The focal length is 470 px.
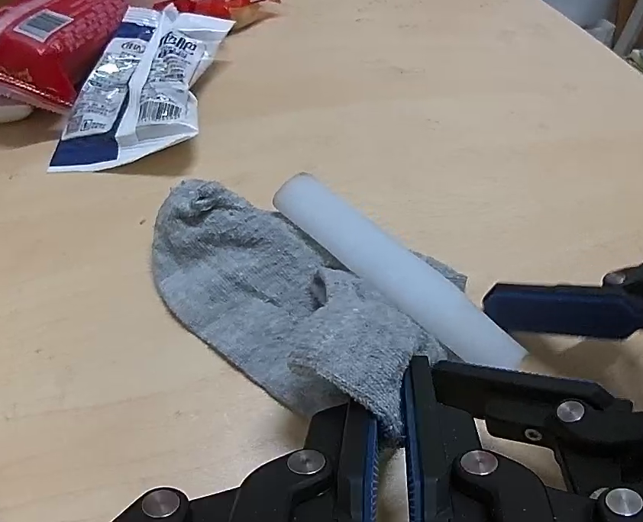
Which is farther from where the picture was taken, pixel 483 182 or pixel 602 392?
pixel 483 182

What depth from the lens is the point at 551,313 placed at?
142mm

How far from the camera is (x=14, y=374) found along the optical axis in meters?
0.134

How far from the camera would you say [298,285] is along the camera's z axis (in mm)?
154

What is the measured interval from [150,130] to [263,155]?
2.12 inches

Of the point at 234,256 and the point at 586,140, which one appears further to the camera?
the point at 586,140

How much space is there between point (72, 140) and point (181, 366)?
129 mm

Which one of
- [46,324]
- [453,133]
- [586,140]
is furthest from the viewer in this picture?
[586,140]

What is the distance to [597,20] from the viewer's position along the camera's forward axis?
1833 millimetres

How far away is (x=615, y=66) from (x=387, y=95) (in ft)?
0.922

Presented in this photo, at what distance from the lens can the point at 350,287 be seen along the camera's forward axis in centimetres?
14.3

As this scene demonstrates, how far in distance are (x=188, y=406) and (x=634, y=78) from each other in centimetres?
45.9

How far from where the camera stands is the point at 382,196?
0.666ft

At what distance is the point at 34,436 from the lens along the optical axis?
0.123m

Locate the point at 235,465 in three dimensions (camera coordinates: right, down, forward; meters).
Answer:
(-0.027, 0.060, 0.128)

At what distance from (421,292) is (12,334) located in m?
0.146

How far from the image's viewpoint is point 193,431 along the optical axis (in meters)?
0.133

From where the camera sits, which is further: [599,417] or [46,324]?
[46,324]

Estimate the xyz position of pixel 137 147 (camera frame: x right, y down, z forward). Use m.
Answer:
(-0.084, -0.050, 0.196)

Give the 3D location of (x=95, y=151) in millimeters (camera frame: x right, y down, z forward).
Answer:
(-106, -49, 196)

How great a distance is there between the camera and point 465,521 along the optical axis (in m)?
0.067

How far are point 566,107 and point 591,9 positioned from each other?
2.166 metres

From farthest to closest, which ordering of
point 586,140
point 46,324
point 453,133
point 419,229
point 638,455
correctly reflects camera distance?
point 586,140 → point 453,133 → point 419,229 → point 46,324 → point 638,455
